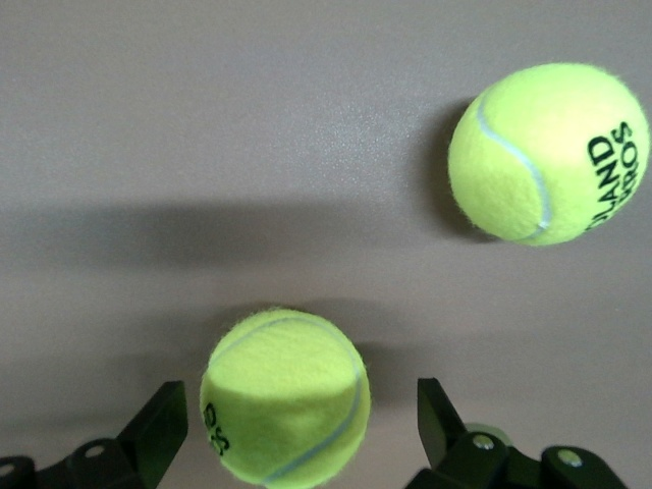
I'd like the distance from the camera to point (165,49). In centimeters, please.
Approximately 16.9 cm
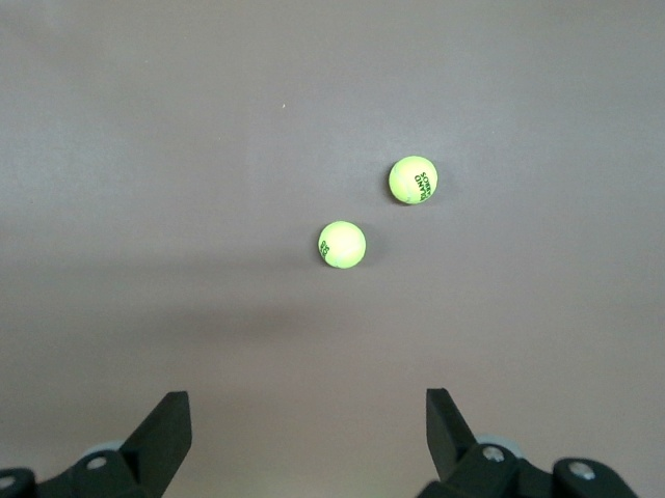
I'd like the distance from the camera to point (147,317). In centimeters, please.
Approximately 63.4 cm
